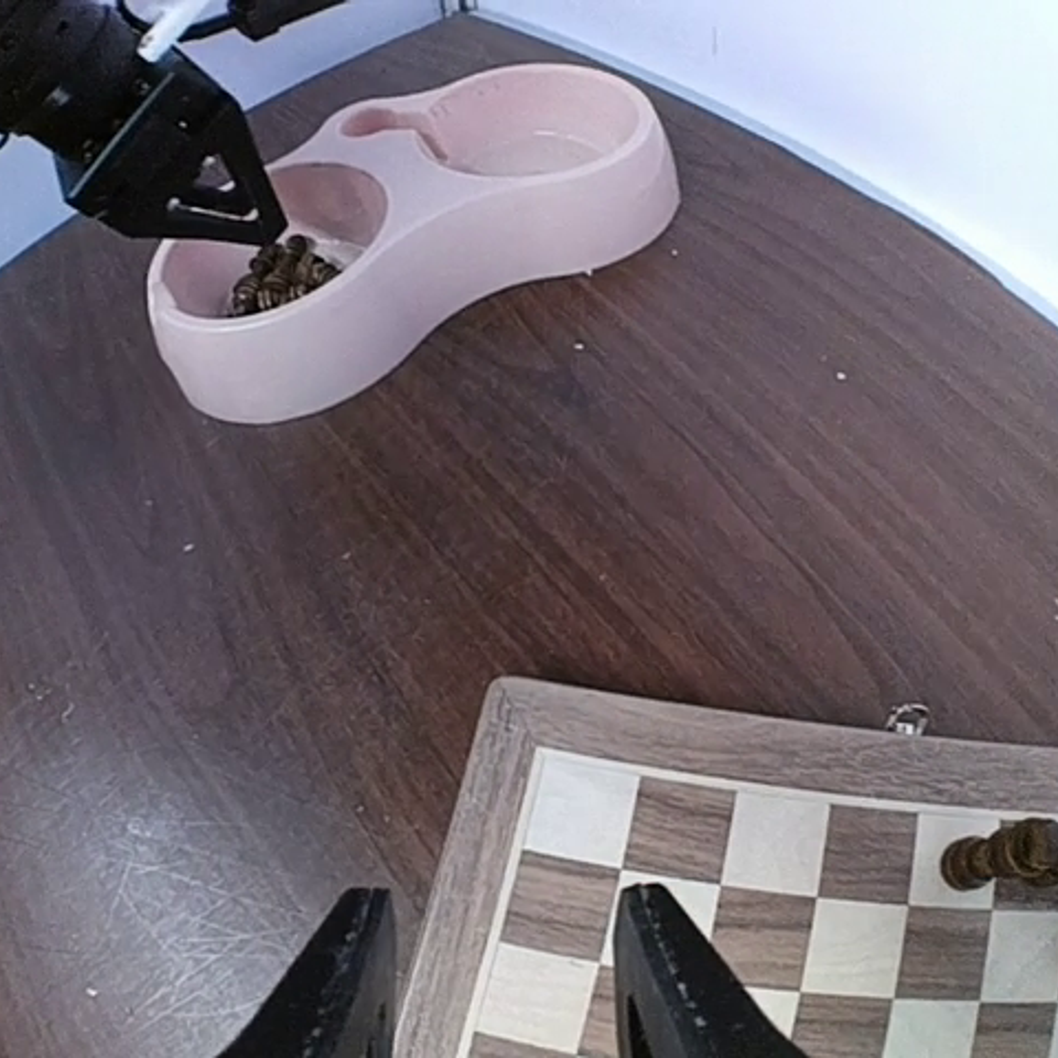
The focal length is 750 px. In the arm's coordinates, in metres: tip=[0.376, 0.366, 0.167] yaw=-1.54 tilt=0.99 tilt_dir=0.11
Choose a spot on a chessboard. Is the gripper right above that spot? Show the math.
Chessboard: pixel (799, 838)
Going straight down, the gripper lands at: (563, 938)
Error right in the image: about 0.074 m
Error up in the image: about 0.024 m
Image right, in the arm's axes = (cos(yaw), sin(yaw)) = (cos(-1.54), sin(-1.54)) = (0.031, -1.000)
Image up, in the arm's axes = (-sin(yaw), cos(yaw)) = (1.000, 0.031)
Move = error right * image right + error up * image up = 0.074 * (0.031, -1.000) + 0.024 * (1.000, 0.031) = (0.026, -0.073) m
Goal = tip + move = (0.376, 0.366) + (0.026, -0.073) = (0.402, 0.293) m
Distance to move = sqrt(0.026^2 + (-0.073)^2) = 0.077 m
Lined up (within 0.02 m)? 0.077 >= 0.02, so no
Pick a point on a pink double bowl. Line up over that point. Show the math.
Pink double bowl: pixel (490, 181)
Going straight down, the gripper lands at: (563, 938)
Error right in the image: about -0.011 m
Error up in the image: about 0.315 m
Image right, in the arm's axes = (cos(yaw), sin(yaw)) = (cos(-1.54), sin(-1.54)) = (0.031, -1.000)
Image up, in the arm's axes = (-sin(yaw), cos(yaw)) = (1.000, 0.031)
Move = error right * image right + error up * image up = -0.011 * (0.031, -1.000) + 0.315 * (1.000, 0.031) = (0.315, 0.021) m
Goal = tip + move = (0.376, 0.366) + (0.315, 0.021) = (0.691, 0.387) m
Distance to move = sqrt(0.315^2 + 0.021^2) = 0.316 m
Lined up before moving (within 0.02 m)? 0.316 >= 0.02, so no
